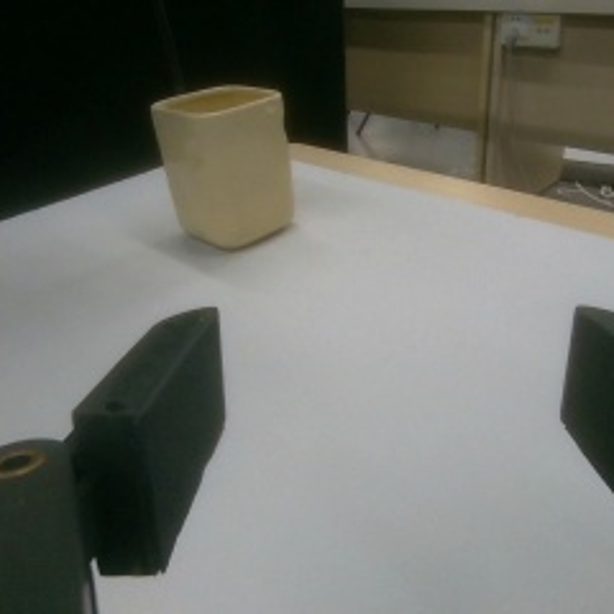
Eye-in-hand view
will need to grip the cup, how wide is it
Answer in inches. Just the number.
3.6

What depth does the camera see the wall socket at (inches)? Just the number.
57.6

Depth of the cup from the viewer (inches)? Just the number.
15.2

